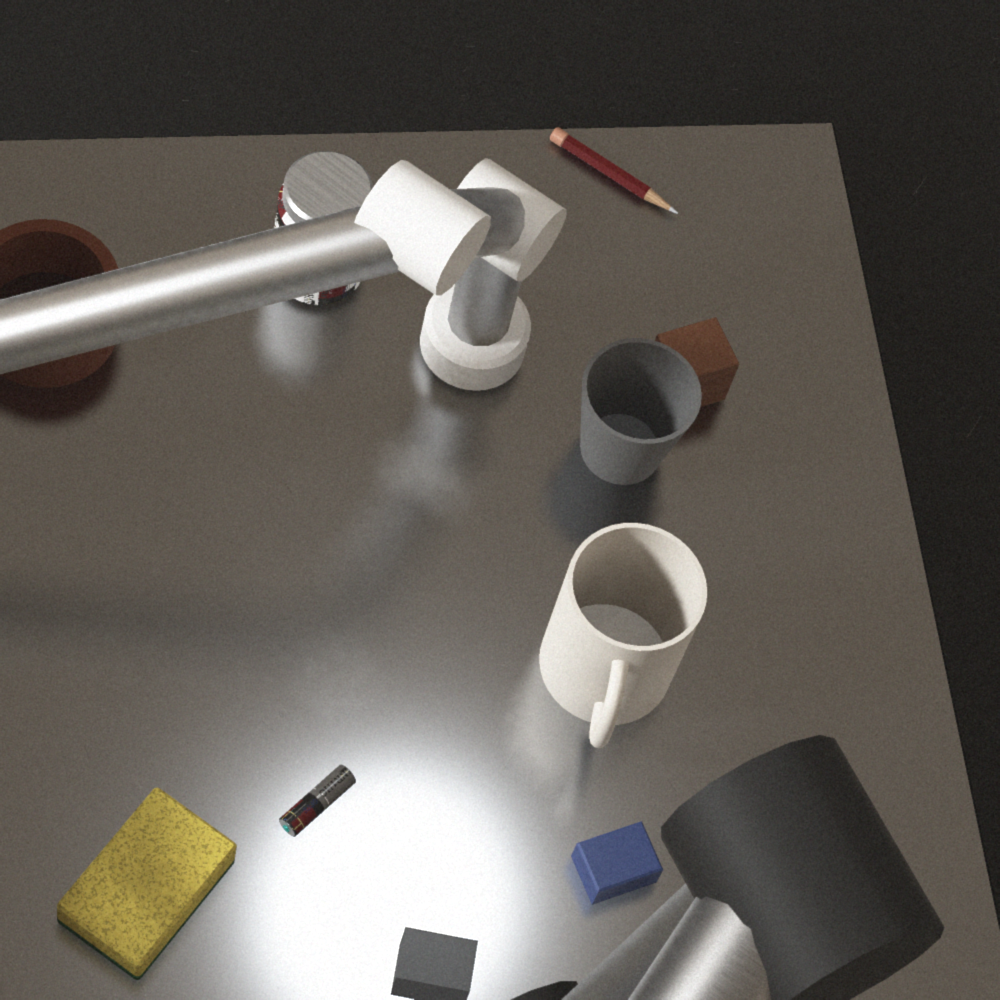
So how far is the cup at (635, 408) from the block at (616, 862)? ~0.31 m.
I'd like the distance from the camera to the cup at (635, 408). ~1.79 m.
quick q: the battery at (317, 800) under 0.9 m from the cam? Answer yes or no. No.
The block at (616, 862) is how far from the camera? ~1.63 m.
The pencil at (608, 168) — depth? ~1.88 m.
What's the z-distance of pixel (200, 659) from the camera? ~1.68 m.
